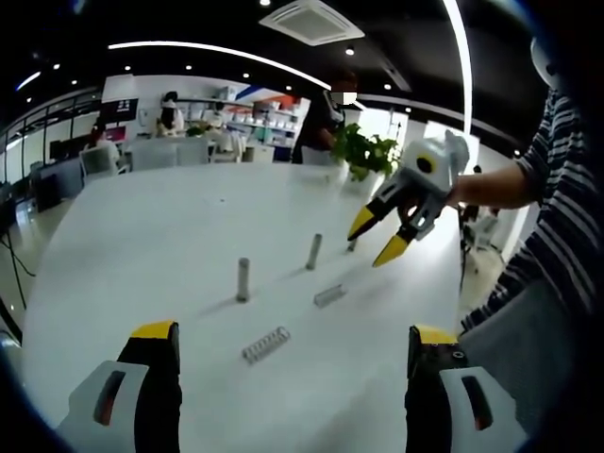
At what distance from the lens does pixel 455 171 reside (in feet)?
0.59

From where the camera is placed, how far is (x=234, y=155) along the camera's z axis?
2.61 metres

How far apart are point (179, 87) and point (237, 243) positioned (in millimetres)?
5619

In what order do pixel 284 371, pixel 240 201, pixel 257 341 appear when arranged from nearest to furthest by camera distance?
pixel 284 371, pixel 257 341, pixel 240 201

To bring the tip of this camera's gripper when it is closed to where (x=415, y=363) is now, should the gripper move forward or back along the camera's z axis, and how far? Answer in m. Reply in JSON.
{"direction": "back", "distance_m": 0.049}

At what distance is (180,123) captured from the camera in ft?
6.07

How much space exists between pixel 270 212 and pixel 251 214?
0.170 ft

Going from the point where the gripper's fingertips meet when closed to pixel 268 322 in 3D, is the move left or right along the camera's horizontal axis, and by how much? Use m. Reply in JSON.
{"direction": "left", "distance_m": 0.038}

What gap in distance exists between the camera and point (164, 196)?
479 mm

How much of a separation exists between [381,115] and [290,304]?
19.540ft

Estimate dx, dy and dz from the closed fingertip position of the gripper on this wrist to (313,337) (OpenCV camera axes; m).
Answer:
(0.013, 0.054, 0.084)

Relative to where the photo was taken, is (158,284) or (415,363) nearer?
(415,363)

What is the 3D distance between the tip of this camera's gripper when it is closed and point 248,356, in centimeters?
9.2

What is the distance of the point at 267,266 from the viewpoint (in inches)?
11.87

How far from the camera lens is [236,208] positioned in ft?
1.59

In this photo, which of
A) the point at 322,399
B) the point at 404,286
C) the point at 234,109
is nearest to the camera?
the point at 322,399

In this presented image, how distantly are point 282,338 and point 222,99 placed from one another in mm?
5725

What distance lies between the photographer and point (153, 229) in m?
0.32

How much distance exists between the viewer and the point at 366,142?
80.1 cm

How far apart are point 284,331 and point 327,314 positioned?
62 mm

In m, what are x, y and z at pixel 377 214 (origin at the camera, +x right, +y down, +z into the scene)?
(0.101, -0.026, 0.244)

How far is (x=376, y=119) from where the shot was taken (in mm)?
4681

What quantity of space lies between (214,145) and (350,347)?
9.656ft

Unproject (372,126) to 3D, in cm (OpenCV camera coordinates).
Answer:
(210.0, -308.5, 484.0)

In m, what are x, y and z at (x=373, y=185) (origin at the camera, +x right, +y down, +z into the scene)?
(0.347, -0.231, 0.868)

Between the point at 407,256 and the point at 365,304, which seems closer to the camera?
the point at 365,304

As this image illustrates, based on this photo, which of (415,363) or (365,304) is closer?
(415,363)
